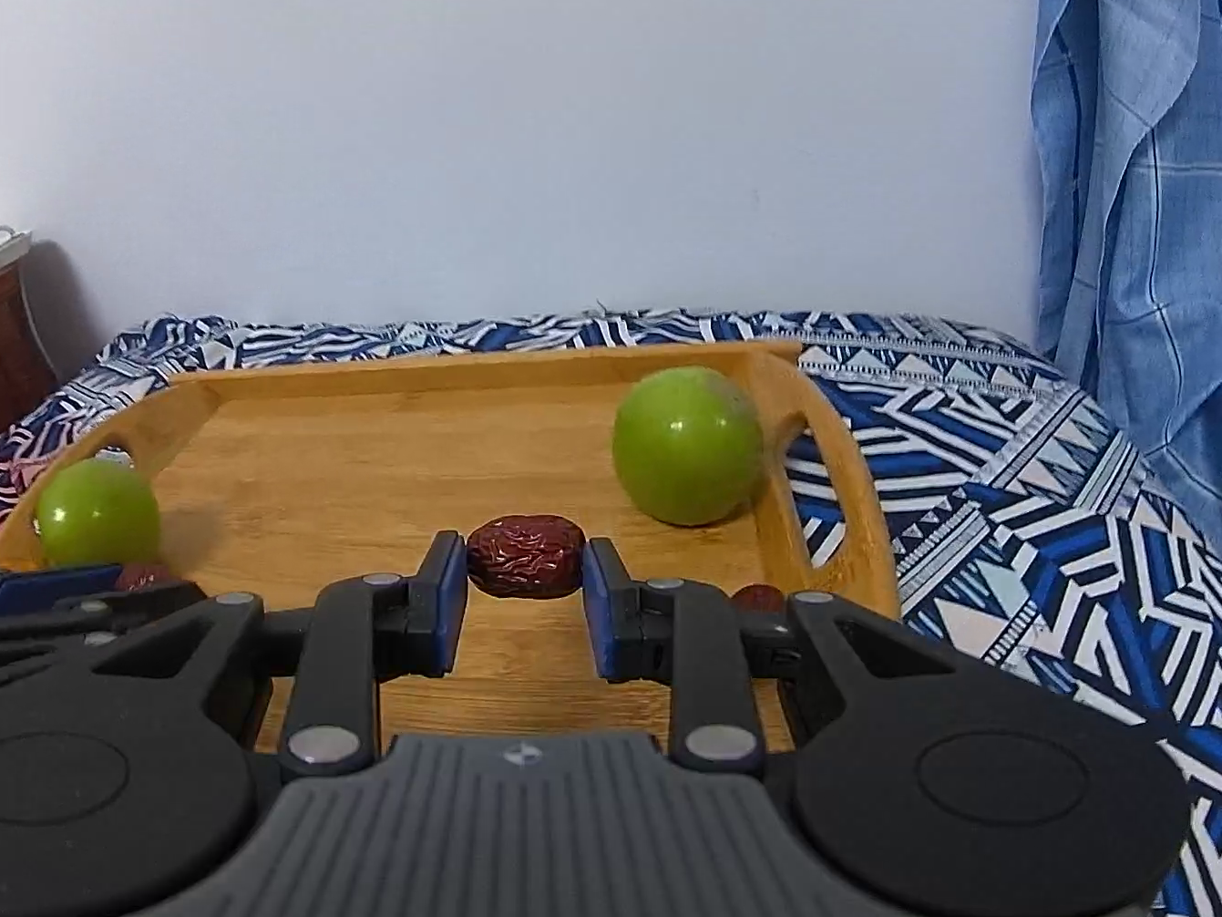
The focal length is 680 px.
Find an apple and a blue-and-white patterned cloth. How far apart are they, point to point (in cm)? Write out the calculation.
Apple: pixel (687, 427), depth ≈ 23.1 cm
Blue-and-white patterned cloth: pixel (1042, 546), depth ≈ 21.8 cm
Offset across the image ≈ 16.9 cm
Depth offset = 23.1 - 21.8 = 1.3 cm
Distance = sqrt(offset across the image^2 + depth offset^2) = sqrt(16.9^2 + 1.3^2) = 16.9 cm
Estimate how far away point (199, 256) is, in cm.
57.2
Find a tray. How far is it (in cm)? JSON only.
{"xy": [302, 477], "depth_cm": 30.8}
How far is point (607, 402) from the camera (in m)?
0.337
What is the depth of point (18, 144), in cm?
53.8
